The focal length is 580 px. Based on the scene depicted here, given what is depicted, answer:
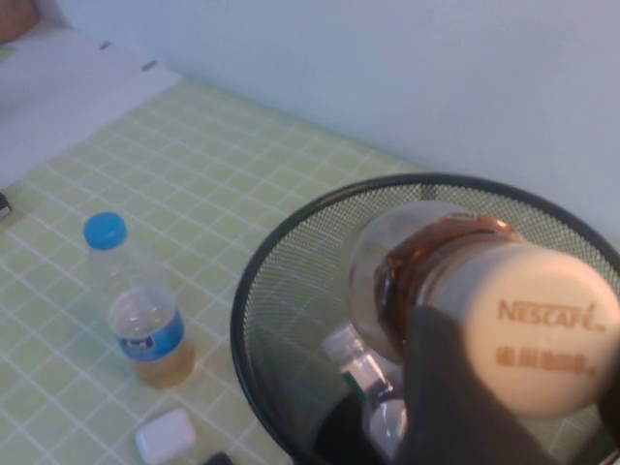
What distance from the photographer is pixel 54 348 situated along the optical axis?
2.220ft

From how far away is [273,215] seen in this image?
0.808 meters

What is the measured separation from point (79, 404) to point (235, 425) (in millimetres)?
171

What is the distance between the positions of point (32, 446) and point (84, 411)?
5.7cm

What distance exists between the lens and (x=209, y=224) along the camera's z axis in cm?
80.7

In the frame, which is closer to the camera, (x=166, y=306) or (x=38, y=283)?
(x=166, y=306)

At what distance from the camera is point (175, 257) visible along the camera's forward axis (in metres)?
0.764

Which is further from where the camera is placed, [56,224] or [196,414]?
[56,224]

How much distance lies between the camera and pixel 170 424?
0.577 meters

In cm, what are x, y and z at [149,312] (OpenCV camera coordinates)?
(-13.7, 6.6, 52.5)

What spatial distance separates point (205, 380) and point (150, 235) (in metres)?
0.255

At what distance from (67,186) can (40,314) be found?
0.830 ft

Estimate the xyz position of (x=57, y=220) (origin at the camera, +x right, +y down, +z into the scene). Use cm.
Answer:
(-35.0, -2.6, 84.2)

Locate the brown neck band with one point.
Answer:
(426, 281)

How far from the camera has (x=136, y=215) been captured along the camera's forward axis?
83.3 centimetres

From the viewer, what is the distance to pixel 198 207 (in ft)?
2.733

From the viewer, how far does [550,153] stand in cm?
69.3
